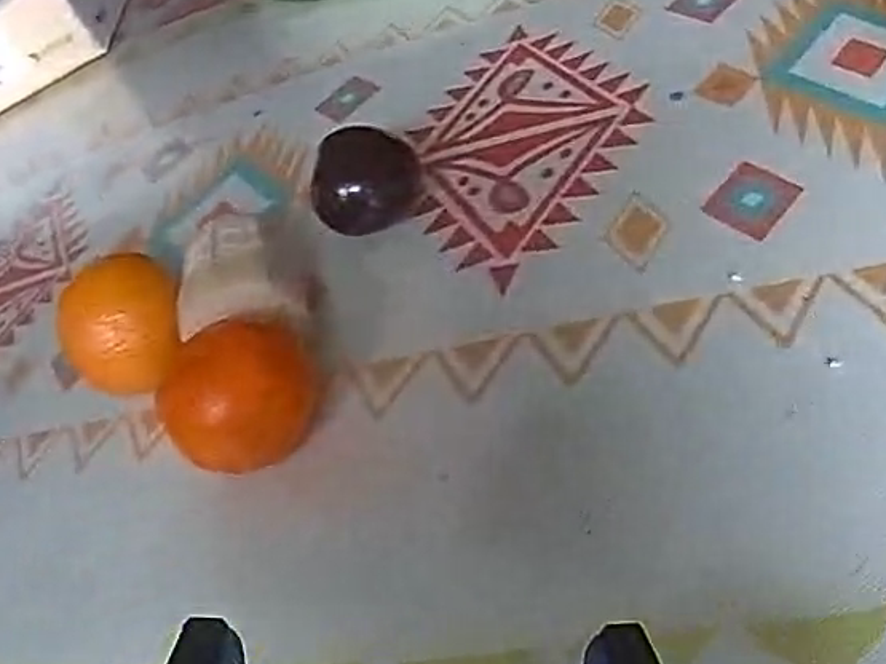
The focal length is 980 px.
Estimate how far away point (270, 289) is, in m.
0.22
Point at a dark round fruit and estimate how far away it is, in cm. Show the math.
Pixel: (363, 185)
Edges: (354, 235), (381, 130)
Span in pixels = √((381 - 354)² + (235 - 130)²) = 108 px
Real span ≈ 2.7 cm
Depth = focal length × real span / span in pixels = 980 × 2.7 / 108 = 24.5 cm
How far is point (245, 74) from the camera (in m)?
0.34
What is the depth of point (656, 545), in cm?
16.0
